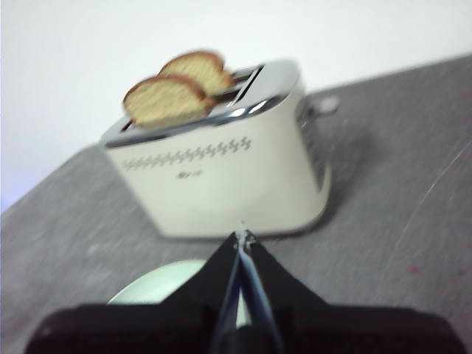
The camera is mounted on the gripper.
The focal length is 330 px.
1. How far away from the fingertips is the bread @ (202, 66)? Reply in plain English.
Something like 31.7 cm.
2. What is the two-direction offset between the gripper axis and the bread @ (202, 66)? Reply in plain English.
Aligning the claw with the bread @ (202, 66) in the gripper frame takes 4.7 cm to the left and 5.0 cm up.
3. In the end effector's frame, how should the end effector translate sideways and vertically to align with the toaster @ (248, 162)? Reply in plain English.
It's 0.7 cm to the right and 3.8 cm down.
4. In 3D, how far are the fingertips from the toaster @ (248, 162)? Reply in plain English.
I'd put it at 21.2 cm.
